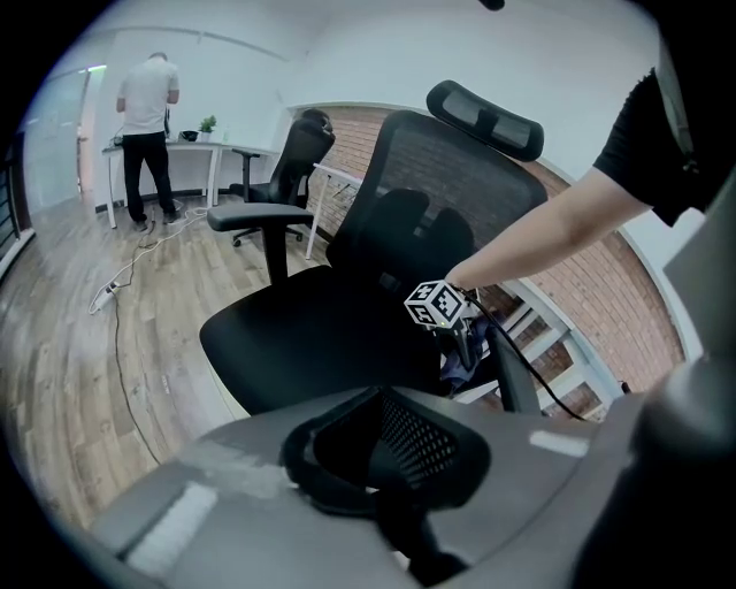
Input: Of pixel 260,165 and the black office chair at 344,335, which is a longer way from the camera?
Output: Pixel 260,165.
Input: what depth is pixel 504,194 at
Answer in centimeters. A rough figure will do. Say it as you would aloud.
Output: Thirty-five centimetres.
Input: How far is it from pixel 227,337 over to the black office chair at 344,335 in centimeters? A rough figure will do. Say it as you would aloud.
Output: Twenty-four centimetres.
Input: Q: distance between pixel 504,194 and pixel 260,165 in centimeters? A rough figure will do. Say it as you would aloud.
Output: Three hundred eight centimetres.
Input: Now determine: pixel 507,314 or pixel 262,234, which is farther from the camera?
Output: Pixel 507,314.
